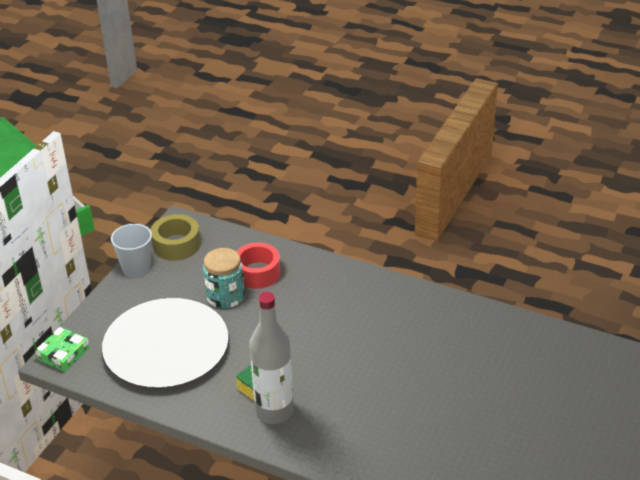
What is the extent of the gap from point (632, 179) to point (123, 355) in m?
2.273

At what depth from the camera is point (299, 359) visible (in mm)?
2406

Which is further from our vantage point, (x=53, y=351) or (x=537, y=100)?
(x=537, y=100)

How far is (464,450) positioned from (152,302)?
2.477 ft

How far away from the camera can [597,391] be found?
231.9 centimetres

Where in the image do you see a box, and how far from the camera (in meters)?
(62,349), 2.404 meters

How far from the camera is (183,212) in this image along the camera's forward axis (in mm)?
2792

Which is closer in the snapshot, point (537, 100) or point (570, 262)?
point (570, 262)

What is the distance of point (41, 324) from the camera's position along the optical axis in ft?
9.871

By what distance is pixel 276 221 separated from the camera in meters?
3.929

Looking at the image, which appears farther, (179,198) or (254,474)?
(179,198)

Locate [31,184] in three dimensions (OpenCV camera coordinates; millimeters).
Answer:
(-695, -134, 2806)

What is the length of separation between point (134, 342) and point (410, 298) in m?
0.601

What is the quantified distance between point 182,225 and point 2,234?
1.425 ft

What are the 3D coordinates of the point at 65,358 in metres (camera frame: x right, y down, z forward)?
(-0.521, 0.243, 2.384)

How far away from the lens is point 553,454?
2.198 metres

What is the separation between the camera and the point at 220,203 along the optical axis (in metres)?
4.012

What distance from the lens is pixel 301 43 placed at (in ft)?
15.850
